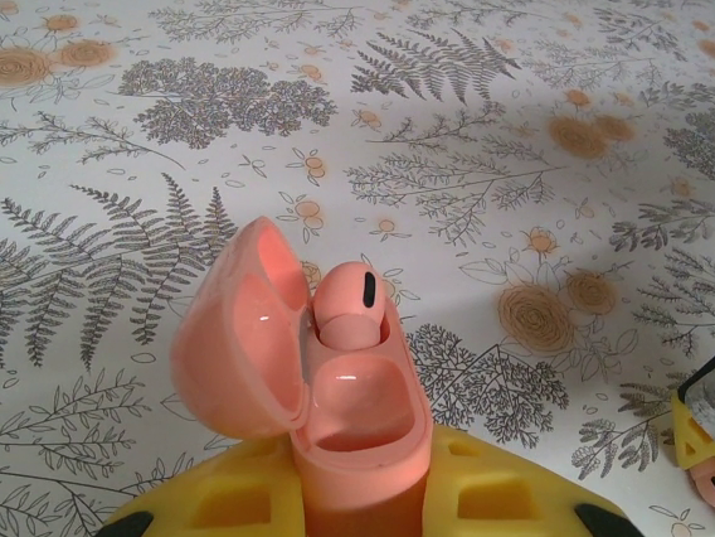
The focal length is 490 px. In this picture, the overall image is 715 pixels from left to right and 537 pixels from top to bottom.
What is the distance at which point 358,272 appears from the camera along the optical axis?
0.323 feet

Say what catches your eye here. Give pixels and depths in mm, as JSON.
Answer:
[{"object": "coral-pink charging case", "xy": [356, 411], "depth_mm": 79}]

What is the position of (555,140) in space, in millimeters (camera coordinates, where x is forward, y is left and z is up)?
(345, -139, 90)

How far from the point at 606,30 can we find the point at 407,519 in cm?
54.3

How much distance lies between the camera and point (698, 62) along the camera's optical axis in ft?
1.55

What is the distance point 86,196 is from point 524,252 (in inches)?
9.03

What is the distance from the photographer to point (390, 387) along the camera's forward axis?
8.2 centimetres

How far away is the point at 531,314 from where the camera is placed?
0.807 ft

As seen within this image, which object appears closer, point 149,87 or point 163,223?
point 163,223

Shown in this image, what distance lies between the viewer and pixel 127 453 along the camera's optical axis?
0.568ft

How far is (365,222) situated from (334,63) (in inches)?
5.99

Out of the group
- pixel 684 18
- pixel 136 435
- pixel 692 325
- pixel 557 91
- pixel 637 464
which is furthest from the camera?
pixel 684 18

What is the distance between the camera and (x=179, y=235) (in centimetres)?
23.5

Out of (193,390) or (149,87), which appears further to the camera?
(149,87)

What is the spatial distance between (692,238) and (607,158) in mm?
78

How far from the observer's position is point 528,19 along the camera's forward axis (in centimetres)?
46.0

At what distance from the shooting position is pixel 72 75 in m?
0.29

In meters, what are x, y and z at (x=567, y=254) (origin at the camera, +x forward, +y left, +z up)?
(0.278, -0.119, 0.008)
